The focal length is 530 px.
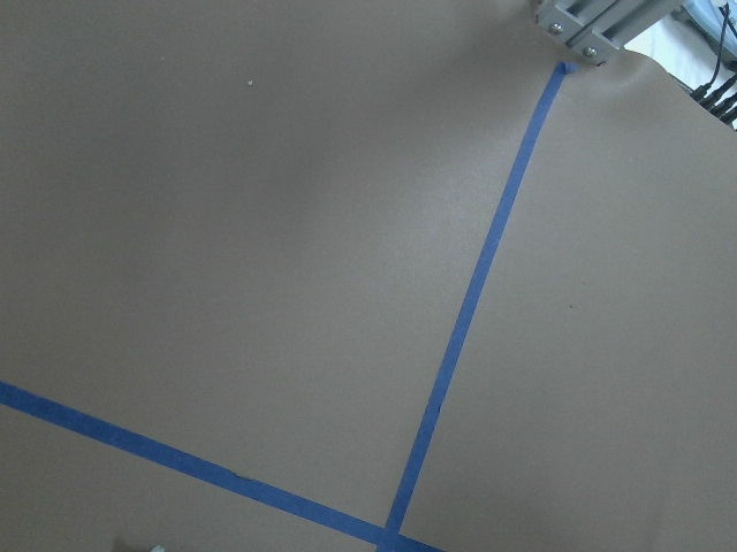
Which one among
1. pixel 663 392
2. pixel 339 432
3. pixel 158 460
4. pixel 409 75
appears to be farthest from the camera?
pixel 663 392

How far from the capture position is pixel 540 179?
38.5 centimetres

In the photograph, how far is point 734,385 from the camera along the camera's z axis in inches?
16.34

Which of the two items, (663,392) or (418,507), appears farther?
(663,392)

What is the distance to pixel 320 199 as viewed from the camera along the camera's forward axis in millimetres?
334

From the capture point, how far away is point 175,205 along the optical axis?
308 mm

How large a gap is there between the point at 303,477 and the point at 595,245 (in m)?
0.261

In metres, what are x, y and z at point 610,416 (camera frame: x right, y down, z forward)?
(0.172, 0.098, 0.378)

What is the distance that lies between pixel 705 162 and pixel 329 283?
1.086ft

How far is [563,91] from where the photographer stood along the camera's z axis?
40.1 centimetres

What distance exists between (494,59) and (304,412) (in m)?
0.279

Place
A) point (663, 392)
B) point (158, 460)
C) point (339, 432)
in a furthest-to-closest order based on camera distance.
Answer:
point (663, 392) > point (339, 432) > point (158, 460)

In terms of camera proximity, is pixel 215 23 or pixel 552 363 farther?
pixel 552 363

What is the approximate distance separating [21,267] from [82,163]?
65 millimetres

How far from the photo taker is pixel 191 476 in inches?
11.54

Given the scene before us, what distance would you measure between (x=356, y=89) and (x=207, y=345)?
189mm

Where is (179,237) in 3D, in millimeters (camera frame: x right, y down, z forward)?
(-109, -23, 307)

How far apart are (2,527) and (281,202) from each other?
0.223 meters

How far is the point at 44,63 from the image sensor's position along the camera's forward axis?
297mm

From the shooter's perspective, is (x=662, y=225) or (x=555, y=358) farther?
(x=662, y=225)

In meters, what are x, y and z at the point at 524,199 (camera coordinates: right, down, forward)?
(0.111, -0.056, 0.379)

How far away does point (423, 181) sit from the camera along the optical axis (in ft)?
1.172

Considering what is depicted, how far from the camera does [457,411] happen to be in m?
0.344
